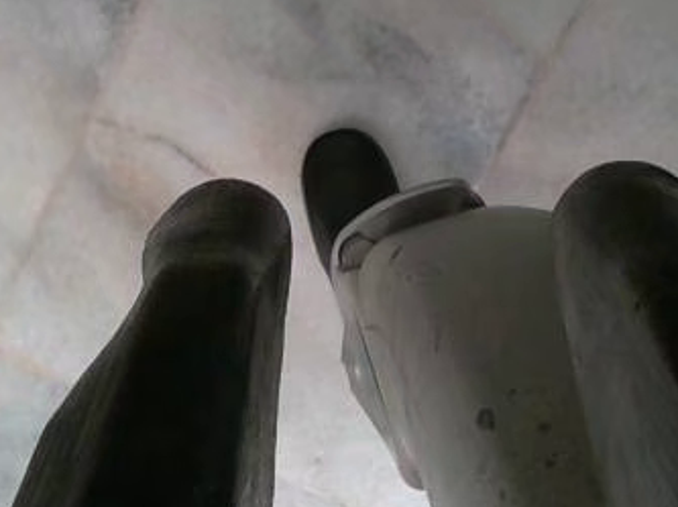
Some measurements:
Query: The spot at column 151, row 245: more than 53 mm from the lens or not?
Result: Yes
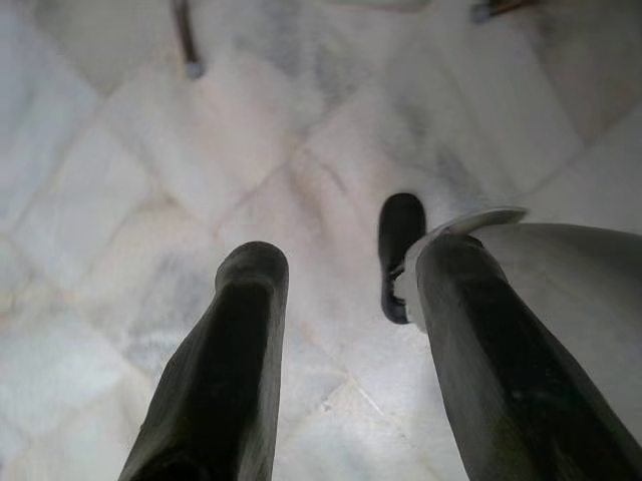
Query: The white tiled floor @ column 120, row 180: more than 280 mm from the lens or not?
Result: Yes
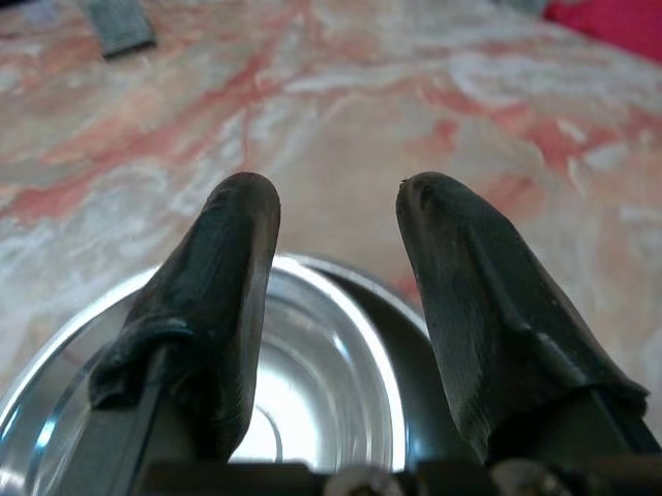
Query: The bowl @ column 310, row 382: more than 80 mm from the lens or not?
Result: Yes
